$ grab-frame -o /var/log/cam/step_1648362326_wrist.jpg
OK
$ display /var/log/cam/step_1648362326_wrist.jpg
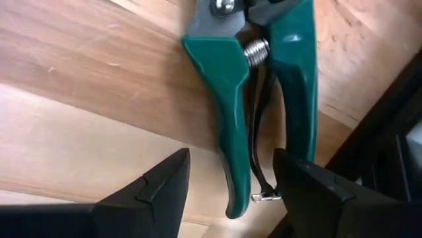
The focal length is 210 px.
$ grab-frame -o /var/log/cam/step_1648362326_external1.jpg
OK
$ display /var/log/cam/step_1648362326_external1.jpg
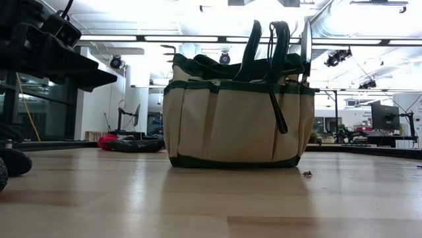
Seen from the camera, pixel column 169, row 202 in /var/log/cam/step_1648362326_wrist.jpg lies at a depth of 0.073 m.
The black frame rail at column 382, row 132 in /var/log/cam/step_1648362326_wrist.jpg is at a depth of 0.121 m.
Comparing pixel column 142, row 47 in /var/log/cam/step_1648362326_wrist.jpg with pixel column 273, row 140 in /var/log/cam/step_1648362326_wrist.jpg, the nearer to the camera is pixel column 142, row 47 in /var/log/cam/step_1648362326_wrist.jpg.
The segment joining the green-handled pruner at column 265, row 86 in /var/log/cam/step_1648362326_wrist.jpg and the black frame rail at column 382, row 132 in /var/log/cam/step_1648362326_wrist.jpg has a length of 0.079 m.
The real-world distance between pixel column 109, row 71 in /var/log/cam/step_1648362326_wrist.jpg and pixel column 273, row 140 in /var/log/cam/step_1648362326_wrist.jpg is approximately 0.086 m.
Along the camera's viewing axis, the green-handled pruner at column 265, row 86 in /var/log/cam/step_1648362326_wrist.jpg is 0.099 m out.
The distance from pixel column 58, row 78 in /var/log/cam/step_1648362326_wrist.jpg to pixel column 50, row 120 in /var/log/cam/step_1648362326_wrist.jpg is 0.019 m.
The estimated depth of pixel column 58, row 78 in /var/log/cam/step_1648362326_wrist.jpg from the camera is 0.083 m.
